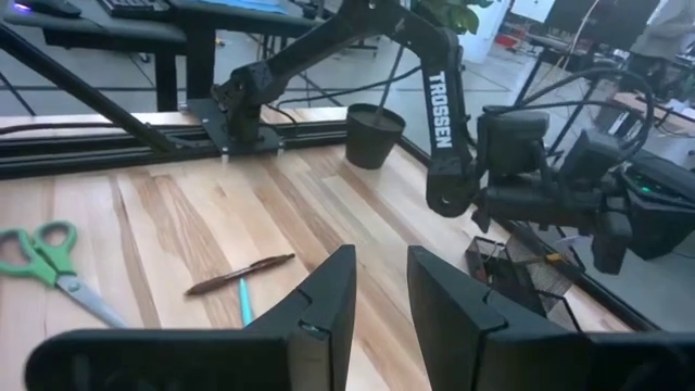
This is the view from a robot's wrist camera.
<question>If you're looking at the teal pen at pixel [244, 300] in the image and want to look at the scissors at pixel [47, 266] next, which way do you shift your gaze, left or right?</question>
<answer>left</answer>
<question>Tapping the scissors at pixel [47, 266] on its right edge sends it which way, toward the centre or away from the centre of the image?</question>
<answer>away from the centre</answer>
